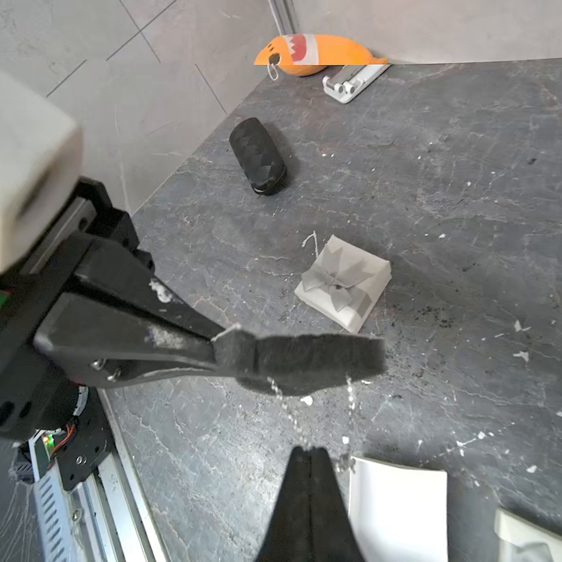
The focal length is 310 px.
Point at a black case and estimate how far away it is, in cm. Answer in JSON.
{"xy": [251, 143], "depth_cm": 52.7}
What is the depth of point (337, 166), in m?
0.476
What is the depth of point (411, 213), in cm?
39.6
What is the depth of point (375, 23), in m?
0.546
